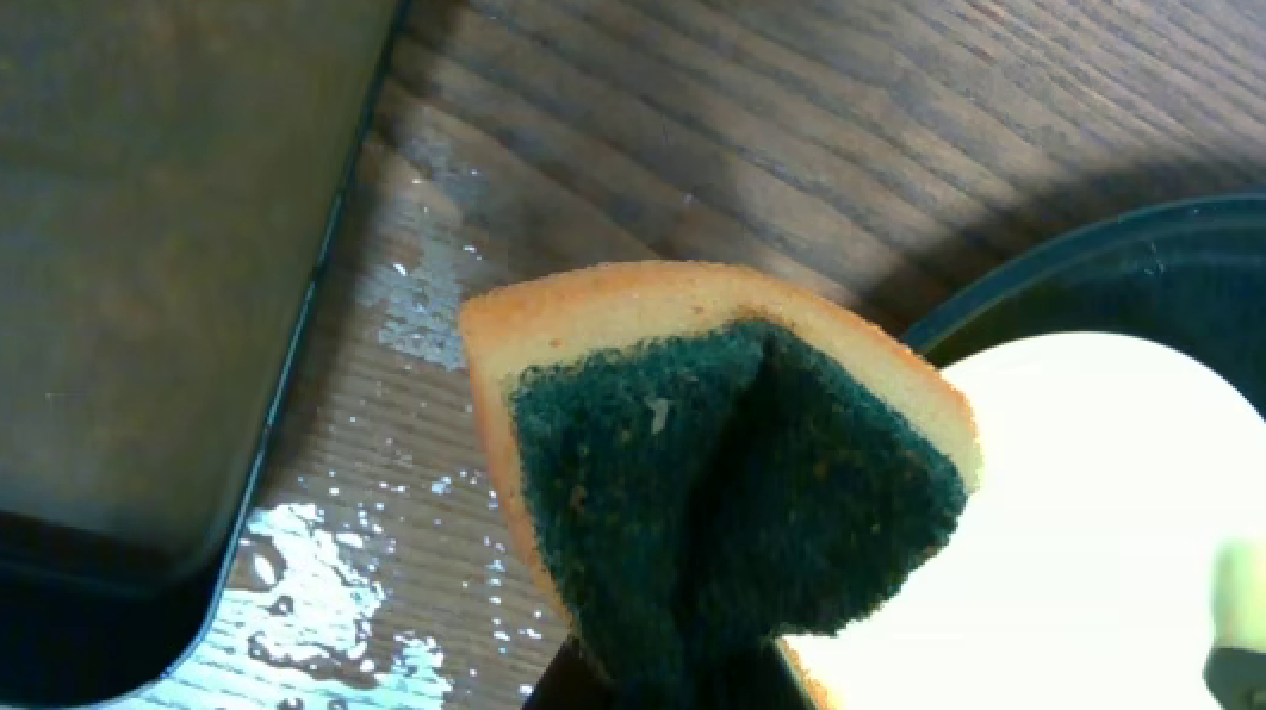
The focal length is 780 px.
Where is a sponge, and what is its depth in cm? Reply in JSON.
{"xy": [733, 444], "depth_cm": 7.7}
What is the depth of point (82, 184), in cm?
16.0
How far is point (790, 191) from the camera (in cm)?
19.9
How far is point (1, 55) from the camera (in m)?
0.154
